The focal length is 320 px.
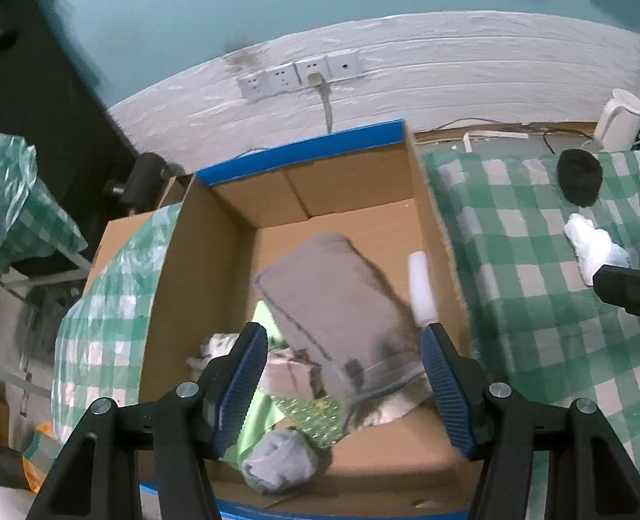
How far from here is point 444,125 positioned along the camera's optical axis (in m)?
0.838

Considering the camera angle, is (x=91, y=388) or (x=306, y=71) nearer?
(x=91, y=388)

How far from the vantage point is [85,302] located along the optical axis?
0.388m

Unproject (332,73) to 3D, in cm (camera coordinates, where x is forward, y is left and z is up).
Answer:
(72.6, -2.6, 49.0)

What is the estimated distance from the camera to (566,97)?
0.647 m

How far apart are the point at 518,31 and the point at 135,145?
4.135ft

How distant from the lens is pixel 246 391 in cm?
9.2

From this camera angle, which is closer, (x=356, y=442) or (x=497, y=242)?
(x=356, y=442)

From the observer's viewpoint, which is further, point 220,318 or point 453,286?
point 220,318

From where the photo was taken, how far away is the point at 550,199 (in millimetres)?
290

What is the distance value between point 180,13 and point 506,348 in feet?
3.051

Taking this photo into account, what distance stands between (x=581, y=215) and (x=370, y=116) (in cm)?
71.1

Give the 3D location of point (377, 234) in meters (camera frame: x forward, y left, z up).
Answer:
(0.333, -0.062, 0.028)

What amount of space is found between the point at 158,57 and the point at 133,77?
0.119 meters

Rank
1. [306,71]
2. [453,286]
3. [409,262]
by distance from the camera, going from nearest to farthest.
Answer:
1. [453,286]
2. [409,262]
3. [306,71]

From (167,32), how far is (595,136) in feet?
4.011

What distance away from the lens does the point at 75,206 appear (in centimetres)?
72.1

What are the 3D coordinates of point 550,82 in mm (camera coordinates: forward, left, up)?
(621, -665, 516)

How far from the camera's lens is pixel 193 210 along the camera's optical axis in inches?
11.86

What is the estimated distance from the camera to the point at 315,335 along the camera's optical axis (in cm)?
25.7

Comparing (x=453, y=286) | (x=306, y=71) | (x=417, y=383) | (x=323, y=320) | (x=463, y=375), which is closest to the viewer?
(x=463, y=375)

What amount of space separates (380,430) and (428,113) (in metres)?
0.852

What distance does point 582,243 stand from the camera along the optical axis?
231 millimetres
